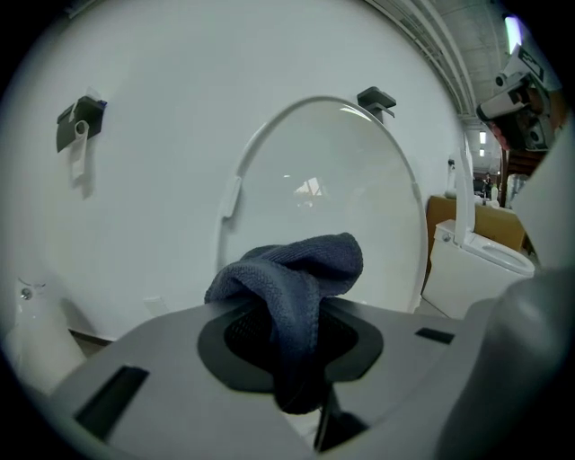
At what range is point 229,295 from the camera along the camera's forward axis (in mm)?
90

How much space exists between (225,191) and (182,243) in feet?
0.678

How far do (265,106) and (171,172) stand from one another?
332 millimetres

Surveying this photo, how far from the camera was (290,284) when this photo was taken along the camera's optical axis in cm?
7.7

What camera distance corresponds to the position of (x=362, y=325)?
0.055 meters

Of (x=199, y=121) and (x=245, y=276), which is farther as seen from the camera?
(x=199, y=121)

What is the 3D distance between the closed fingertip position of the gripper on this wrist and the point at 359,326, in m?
0.062

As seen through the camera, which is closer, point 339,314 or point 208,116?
point 339,314

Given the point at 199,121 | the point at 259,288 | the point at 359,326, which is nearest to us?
the point at 359,326

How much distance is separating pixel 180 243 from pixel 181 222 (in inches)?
2.65

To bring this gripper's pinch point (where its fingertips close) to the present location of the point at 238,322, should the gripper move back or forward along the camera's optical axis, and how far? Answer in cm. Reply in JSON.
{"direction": "back", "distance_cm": 4.5}

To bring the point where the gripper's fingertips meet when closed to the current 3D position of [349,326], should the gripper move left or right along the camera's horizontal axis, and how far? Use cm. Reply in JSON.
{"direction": "right", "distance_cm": 2.4}

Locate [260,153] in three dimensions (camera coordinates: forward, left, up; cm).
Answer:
(35.3, 7.6, 21.3)

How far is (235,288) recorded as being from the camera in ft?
0.292

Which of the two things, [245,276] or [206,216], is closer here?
[245,276]

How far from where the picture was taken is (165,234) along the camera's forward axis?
1.060 ft

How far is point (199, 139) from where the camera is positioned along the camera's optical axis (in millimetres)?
292

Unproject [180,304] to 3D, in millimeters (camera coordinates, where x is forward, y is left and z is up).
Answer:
(365, 375, -268)

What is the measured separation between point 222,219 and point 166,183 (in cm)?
19.4

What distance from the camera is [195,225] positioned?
350 mm

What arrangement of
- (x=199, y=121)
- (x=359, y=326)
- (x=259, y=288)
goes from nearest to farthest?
(x=359, y=326)
(x=259, y=288)
(x=199, y=121)

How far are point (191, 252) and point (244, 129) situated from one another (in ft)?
1.300

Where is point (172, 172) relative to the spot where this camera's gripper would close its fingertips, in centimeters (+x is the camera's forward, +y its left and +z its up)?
(18.1, 32.0, 20.4)

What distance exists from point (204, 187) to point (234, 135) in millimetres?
169

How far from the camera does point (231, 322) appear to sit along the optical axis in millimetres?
60

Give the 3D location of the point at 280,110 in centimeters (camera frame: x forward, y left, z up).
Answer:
(33.5, 1.9, 35.9)

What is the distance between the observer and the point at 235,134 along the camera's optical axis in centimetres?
32.0
